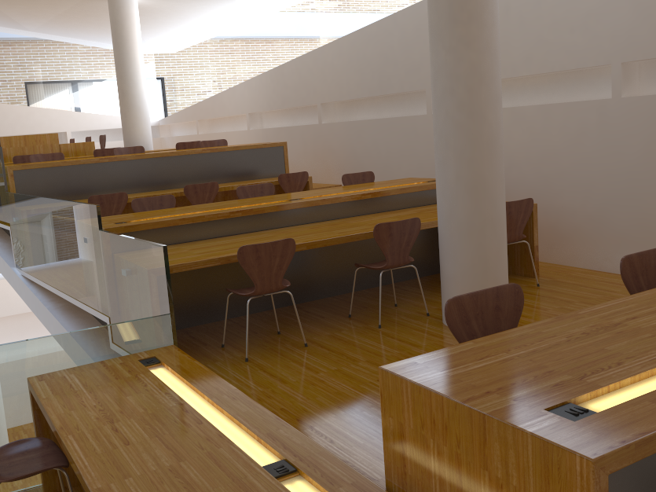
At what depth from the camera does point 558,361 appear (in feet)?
6.79

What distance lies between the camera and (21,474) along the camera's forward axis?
114 inches

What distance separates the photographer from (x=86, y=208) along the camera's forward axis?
187 inches

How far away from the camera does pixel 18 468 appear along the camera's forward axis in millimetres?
2952

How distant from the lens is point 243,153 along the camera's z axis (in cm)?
814

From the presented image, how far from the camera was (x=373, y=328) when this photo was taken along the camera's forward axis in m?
4.63

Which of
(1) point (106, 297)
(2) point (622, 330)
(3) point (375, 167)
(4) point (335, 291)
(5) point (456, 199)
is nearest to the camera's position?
(2) point (622, 330)

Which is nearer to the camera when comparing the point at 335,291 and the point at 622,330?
the point at 622,330

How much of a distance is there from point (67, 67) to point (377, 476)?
13.1 meters

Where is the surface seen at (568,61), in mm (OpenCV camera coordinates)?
(1958, -1503, 5738)

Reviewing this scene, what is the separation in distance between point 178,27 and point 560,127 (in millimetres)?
8287

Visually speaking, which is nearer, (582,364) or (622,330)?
(582,364)

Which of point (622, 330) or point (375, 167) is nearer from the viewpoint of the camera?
point (622, 330)

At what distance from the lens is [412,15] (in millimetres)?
7268

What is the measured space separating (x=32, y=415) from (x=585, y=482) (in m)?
2.78

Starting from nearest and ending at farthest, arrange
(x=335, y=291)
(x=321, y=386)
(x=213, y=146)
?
(x=321, y=386), (x=335, y=291), (x=213, y=146)

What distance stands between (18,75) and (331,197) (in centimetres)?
1032

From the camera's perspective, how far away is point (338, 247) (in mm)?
5542

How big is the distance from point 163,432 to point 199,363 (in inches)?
31.1

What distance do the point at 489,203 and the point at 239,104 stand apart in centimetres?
752

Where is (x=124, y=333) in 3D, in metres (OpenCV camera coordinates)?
(-1.08, 0.46, 3.66)

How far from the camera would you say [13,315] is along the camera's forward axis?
13.9 m

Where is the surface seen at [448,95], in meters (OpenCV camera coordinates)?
(0.73, -0.91, 4.24)
